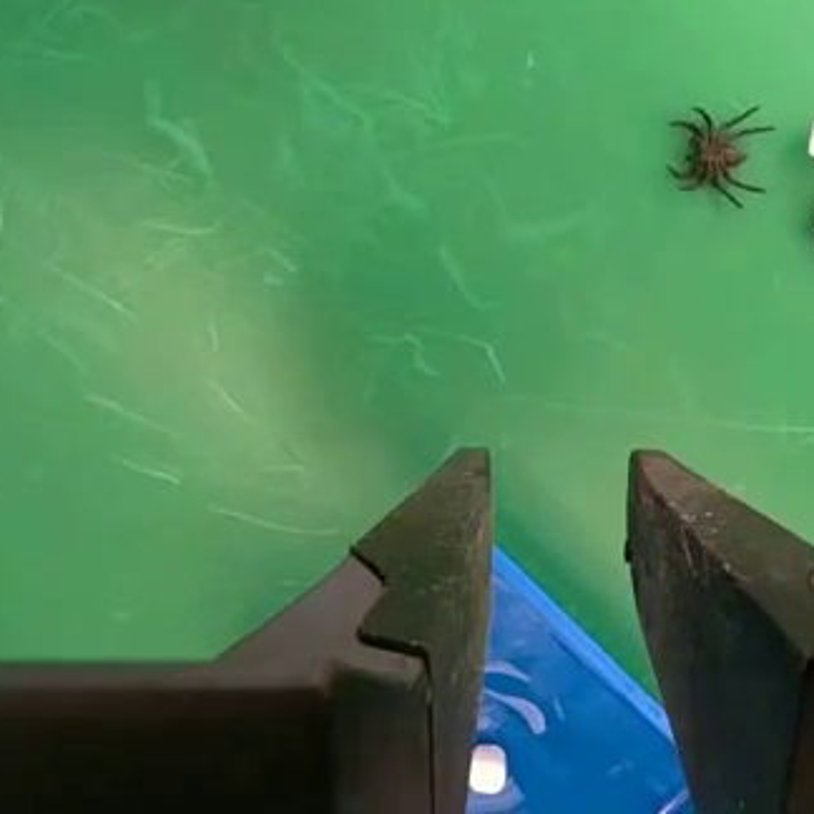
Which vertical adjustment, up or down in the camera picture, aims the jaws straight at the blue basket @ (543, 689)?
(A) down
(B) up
A
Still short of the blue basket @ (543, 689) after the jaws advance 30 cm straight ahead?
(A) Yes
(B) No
B
